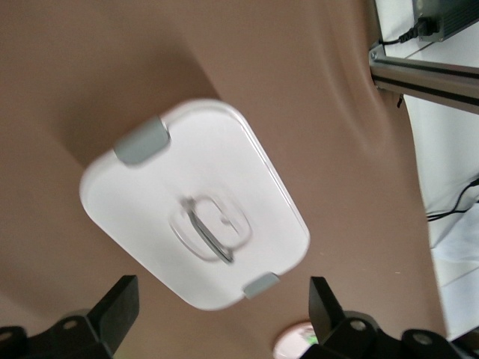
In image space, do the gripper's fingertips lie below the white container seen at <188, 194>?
yes
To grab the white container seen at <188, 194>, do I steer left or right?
left
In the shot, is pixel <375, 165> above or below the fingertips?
above
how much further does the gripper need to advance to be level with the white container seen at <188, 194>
22.6 cm
